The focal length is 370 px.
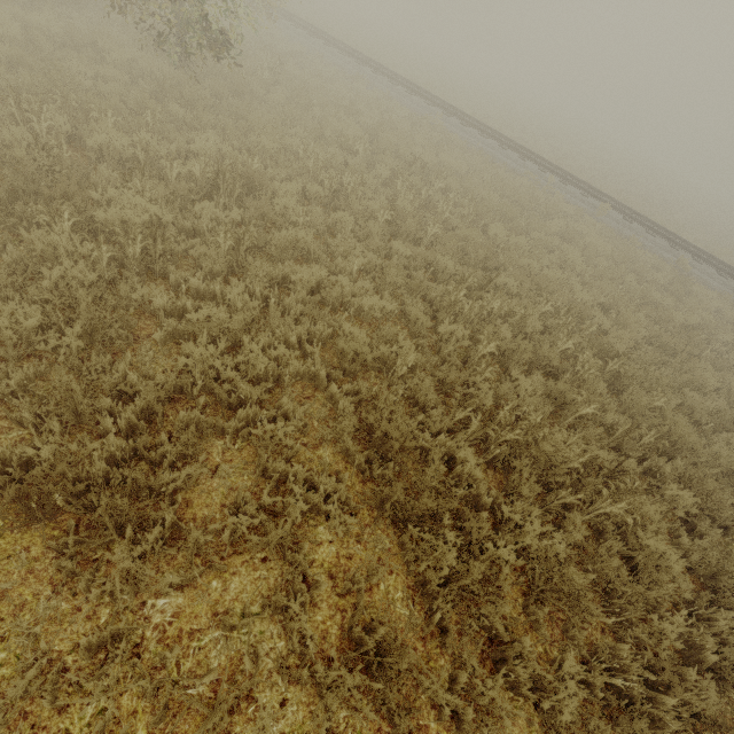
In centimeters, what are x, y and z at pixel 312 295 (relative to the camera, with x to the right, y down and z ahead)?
(-90, -119, 607)

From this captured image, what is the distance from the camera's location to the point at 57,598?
2.72 metres

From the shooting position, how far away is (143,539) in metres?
2.80

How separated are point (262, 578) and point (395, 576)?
4.23 ft

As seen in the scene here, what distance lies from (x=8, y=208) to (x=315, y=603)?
5.82 metres

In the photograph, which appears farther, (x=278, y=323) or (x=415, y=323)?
(x=415, y=323)

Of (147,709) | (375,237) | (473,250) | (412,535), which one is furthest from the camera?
(473,250)

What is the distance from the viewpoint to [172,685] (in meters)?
2.63

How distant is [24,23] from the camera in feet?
27.1

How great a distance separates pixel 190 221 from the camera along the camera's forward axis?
5902mm

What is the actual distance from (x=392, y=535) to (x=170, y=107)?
9.64 metres

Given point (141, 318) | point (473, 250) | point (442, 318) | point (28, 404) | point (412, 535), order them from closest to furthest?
1. point (28, 404)
2. point (412, 535)
3. point (141, 318)
4. point (442, 318)
5. point (473, 250)

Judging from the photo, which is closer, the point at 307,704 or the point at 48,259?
the point at 307,704

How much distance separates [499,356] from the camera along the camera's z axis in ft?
21.6

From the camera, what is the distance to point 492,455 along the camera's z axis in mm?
4793

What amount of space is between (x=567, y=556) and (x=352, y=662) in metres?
2.74

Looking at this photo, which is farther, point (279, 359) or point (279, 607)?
point (279, 359)

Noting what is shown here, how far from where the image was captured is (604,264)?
1181cm

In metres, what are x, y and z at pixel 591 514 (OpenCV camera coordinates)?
(2.91, 1.91, 4.76)

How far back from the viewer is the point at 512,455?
15.7ft

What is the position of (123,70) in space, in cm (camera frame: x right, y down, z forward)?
(-585, -711, 880)

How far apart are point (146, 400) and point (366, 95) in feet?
56.7
